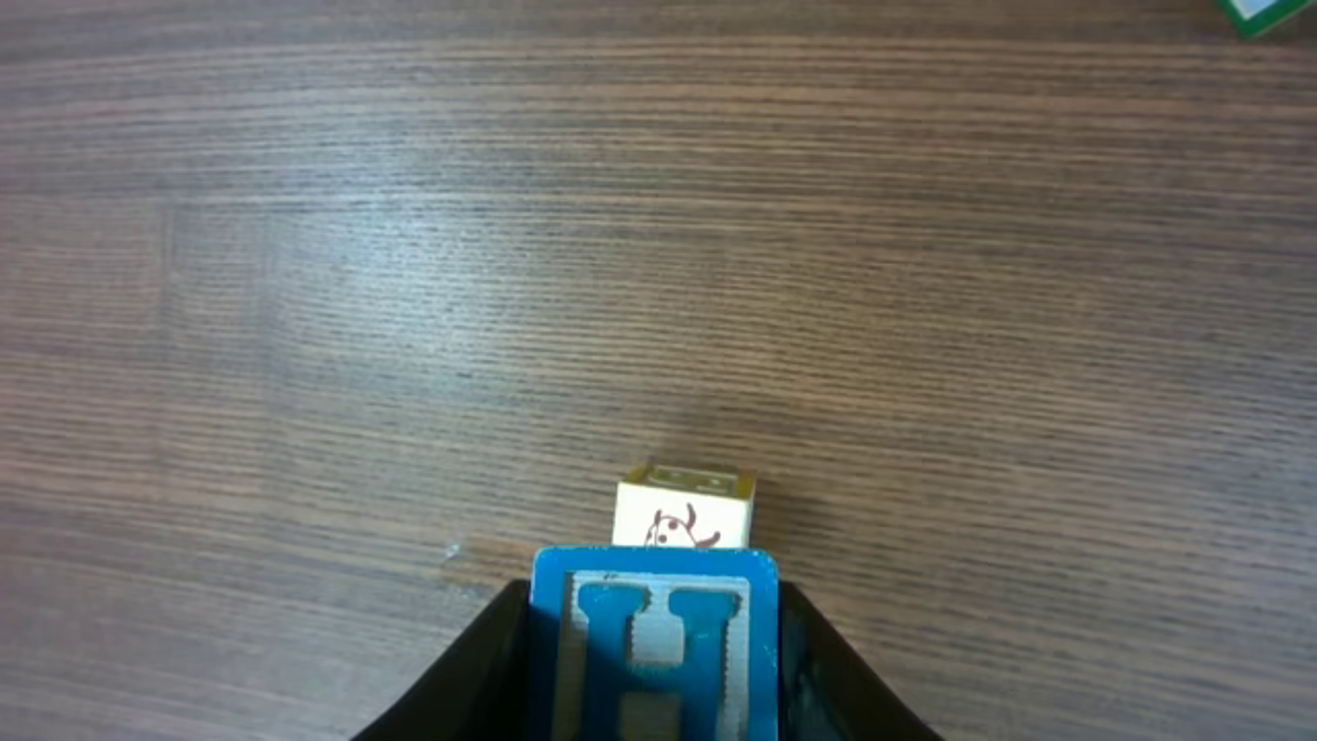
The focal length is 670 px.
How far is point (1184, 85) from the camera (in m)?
0.15
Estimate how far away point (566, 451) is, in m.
0.18
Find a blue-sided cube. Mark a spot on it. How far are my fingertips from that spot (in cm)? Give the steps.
Where the fingertips would meet: at (650, 614), depth ≈ 9.5 cm
Blue-sided cube: at (651, 616), depth ≈ 8.2 cm
Ahead = object depth - fingertip depth = 8.2 - 9.5 = -1.3 cm
Right of the fingertips ≈ 0.0 cm
Down from the fingertips ≈ -0.4 cm
Distance = √(ahead² + right² + down²) = √((-1.3)² + 0.0² + (-0.4)²) = 1.4 cm
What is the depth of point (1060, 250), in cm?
15.8
